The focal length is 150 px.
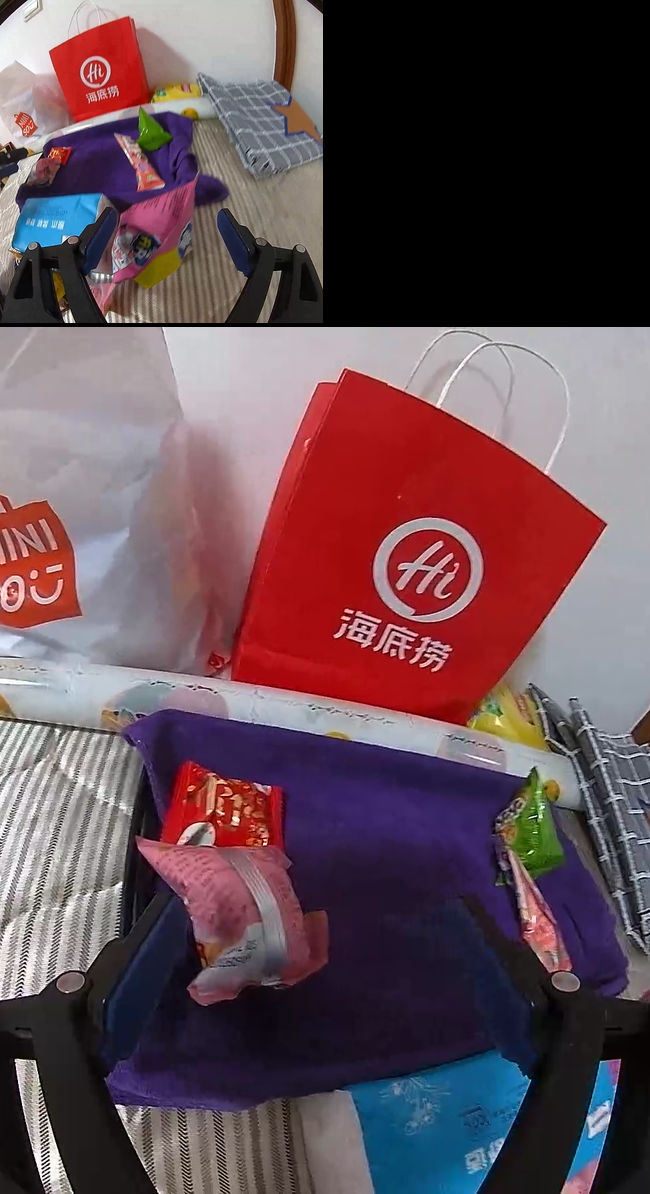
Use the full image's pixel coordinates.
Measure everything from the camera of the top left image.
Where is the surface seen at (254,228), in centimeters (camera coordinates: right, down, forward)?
(11.4, 8.2, 15.0)

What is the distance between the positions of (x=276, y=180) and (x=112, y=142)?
0.323m

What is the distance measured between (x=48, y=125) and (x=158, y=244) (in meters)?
0.459

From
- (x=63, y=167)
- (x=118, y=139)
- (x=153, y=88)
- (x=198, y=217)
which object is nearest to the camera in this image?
(x=198, y=217)

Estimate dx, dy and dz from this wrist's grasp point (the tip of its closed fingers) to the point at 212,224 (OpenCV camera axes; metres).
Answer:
(0.057, 0.033, 0.040)

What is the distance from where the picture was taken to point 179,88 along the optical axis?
397mm

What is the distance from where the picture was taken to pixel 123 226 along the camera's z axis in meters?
0.108

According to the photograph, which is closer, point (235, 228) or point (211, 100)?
point (235, 228)

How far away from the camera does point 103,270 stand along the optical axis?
0.384ft

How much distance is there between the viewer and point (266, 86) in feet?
1.065

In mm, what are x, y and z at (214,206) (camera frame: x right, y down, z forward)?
(69, 58, 185)

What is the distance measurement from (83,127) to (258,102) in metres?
0.438

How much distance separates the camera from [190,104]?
0.330 meters

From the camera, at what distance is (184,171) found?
187mm

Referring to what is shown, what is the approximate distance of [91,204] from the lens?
0.478 feet

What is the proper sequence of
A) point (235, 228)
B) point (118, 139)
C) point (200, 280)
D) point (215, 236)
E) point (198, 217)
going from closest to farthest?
point (235, 228) → point (200, 280) → point (215, 236) → point (198, 217) → point (118, 139)

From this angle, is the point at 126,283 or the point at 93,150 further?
the point at 93,150

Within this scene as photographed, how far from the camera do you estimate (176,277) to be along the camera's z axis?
128mm

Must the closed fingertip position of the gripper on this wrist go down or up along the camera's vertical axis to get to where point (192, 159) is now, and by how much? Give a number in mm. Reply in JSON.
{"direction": "up", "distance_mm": 46}

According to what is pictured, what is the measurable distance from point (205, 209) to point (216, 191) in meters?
0.028

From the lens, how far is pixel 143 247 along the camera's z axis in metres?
0.096

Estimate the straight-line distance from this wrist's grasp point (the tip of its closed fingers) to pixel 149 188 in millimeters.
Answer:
87

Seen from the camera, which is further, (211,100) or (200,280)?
(211,100)

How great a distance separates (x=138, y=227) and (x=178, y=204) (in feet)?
0.117

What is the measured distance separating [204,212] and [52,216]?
18.6 centimetres

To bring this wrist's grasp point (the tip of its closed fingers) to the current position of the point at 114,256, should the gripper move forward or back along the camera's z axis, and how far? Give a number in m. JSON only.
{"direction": "back", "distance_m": 0.025}

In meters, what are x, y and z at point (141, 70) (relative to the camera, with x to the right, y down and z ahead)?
(-0.048, -0.215, 0.315)
